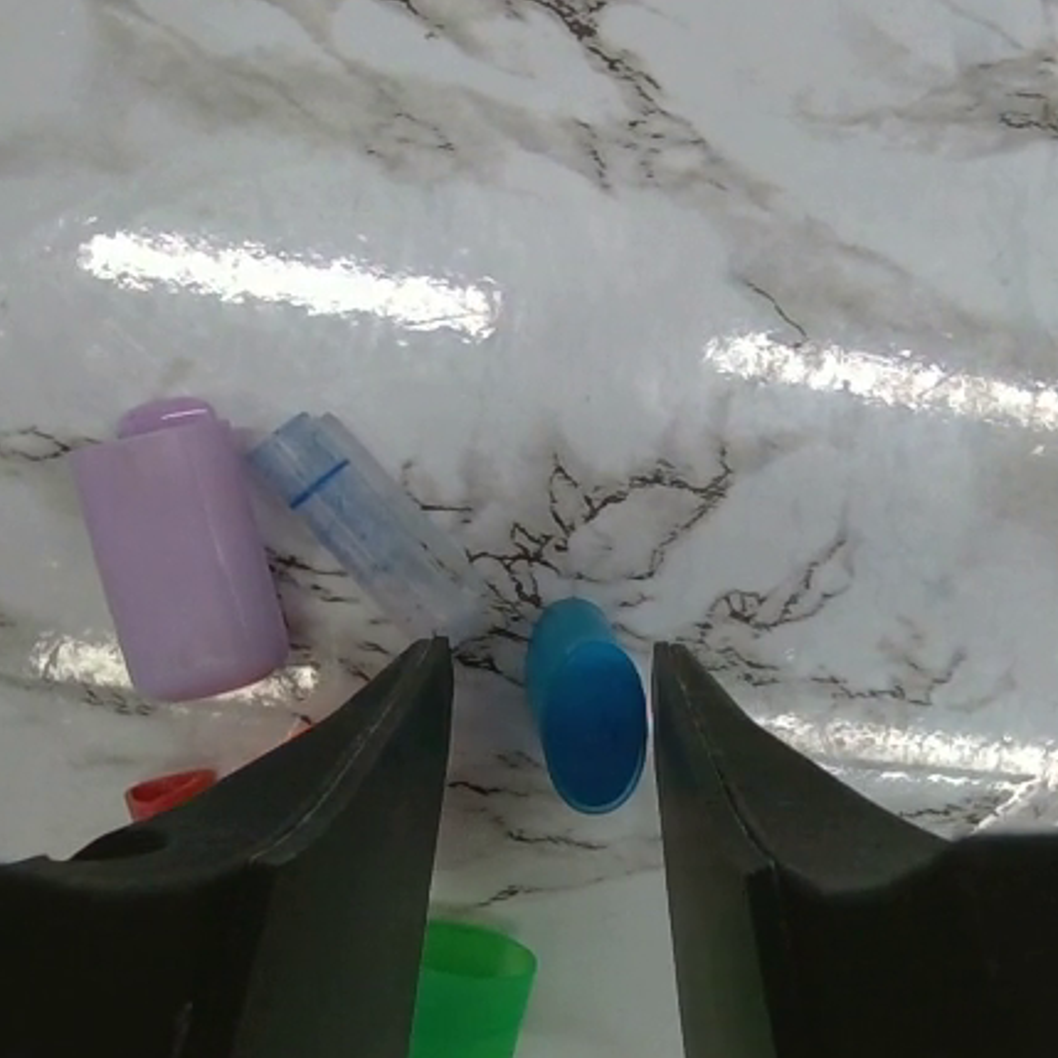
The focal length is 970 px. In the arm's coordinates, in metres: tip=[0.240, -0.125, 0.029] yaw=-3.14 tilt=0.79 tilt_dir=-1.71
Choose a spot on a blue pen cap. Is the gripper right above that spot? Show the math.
Blue pen cap: at (588, 704)
Spot straight below the gripper: (552, 668)
Offset right in the picture ≈ 0.004 m
Offset up in the picture ≈ -0.003 m
Picture right, in the arm's axes = (cos(yaw), sin(yaw)) = (cos(-3.14), sin(-3.14)) = (-1.000, -0.002)
Picture up, in the arm's axes = (-sin(yaw), cos(yaw)) = (0.002, -1.000)
Move = offset right × picture right + offset up × picture up = 0.004 × (-1.000, -0.002) + (-0.003) × (0.002, -1.000) = (-0.004, 0.003) m
Target = tip + move = (0.240, -0.125) + (-0.004, 0.003) = (0.236, -0.122) m
Distance to move = √((-0.004)² + 0.003²) = 0.005 m
Lined up (within 0.02 m)? 0.005 < 0.02, so yes
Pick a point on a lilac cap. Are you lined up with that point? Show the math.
Lilac cap: at (176, 548)
Spot straight below the gripper: (552, 668)
Offset right in the picture ≈ -0.055 m
Offset up in the picture ≈ 0.019 m
Picture right, in the arm's axes = (cos(yaw), sin(yaw)) = (cos(-3.14), sin(-3.14)) = (-1.000, -0.002)
Picture up, in the arm's axes = (-sin(yaw), cos(yaw)) = (0.002, -1.000)
Move = offset right × picture right + offset up × picture up = -0.055 × (-1.000, -0.002) + 0.019 × (0.002, -1.000) = (0.055, -0.019) m
Target = tip + move = (0.240, -0.125) + (0.055, -0.019) = (0.295, -0.144) m
Distance to move = √(0.055² + (-0.019)²) = 0.058 m
Lined up (within 0.02 m)? 0.058 ≥ 0.02, so no
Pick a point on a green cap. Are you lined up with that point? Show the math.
Green cap: at (464, 1017)
Spot straight below the gripper: (552, 668)
Offset right in the picture ≈ -0.015 m
Offset up in the picture ≈ -0.060 m
Picture right, in the arm's axes = (cos(yaw), sin(yaw)) = (cos(-3.14), sin(-3.14)) = (-1.000, -0.002)
Picture up, in the arm's axes = (-sin(yaw), cos(yaw)) = (0.002, -1.000)
Move = offset right × picture right + offset up × picture up = -0.015 × (-1.000, -0.002) + (-0.060) × (0.002, -1.000) = (0.015, 0.060) m
Target = tip + move = (0.240, -0.125) + (0.015, 0.060) = (0.255, -0.065) m
Distance to move = √(0.015² + 0.060²) = 0.062 m
Lined up (within 0.02 m)? 0.062 ≥ 0.02, so no
